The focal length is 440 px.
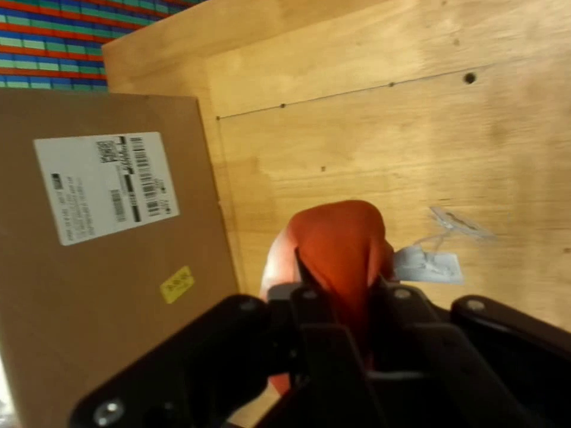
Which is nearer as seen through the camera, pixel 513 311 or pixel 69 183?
pixel 513 311

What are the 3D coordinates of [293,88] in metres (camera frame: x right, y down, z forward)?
(0.009, -0.145, 0.508)

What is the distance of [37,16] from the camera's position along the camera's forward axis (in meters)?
0.87

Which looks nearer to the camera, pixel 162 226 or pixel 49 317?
pixel 49 317

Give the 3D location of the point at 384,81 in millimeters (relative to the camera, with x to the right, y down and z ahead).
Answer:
(99, -134, 449)

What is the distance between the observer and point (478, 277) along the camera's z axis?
1.423ft

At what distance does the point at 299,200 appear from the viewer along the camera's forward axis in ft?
1.74

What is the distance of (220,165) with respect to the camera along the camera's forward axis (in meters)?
0.59

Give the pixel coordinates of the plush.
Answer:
(343,238)

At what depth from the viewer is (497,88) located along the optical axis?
0.40 m

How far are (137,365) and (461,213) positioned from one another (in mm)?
393

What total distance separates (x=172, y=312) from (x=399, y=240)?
26.9 centimetres

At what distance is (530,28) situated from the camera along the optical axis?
14.80 inches

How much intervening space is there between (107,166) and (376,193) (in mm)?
290

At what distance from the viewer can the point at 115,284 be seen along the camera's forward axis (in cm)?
44.3

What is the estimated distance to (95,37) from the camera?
0.98 metres

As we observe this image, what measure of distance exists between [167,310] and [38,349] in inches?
5.89

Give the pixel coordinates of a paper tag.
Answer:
(427,265)

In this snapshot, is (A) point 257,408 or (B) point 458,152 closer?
(B) point 458,152
